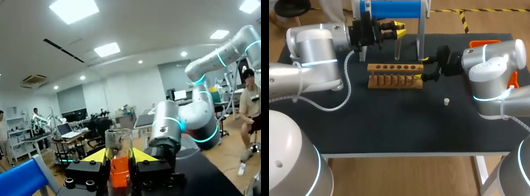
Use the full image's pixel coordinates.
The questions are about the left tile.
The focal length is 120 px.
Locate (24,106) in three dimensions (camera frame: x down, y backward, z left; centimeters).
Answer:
(26.9, -340.1, 411.3)

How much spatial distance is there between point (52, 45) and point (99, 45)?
1140mm

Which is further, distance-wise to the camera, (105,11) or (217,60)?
(105,11)

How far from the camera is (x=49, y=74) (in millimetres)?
3293

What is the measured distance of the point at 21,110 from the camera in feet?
10.439

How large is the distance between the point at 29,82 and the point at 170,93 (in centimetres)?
558.7

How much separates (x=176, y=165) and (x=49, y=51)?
2.949m

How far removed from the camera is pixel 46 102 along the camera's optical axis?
478.7 cm

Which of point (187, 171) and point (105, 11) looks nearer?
point (187, 171)

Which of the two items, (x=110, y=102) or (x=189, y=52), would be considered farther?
(x=110, y=102)

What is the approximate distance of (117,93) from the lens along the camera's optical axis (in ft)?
17.194

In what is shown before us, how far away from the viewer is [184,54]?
4510 mm

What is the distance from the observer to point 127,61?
13.629 ft

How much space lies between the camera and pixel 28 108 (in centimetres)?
362.0

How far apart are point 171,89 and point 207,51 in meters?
2.483

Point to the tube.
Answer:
[120, 189]

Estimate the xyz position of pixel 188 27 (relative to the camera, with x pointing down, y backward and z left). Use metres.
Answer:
(-1.839, -2.525, -1.537)

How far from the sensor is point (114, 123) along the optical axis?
4.317 meters
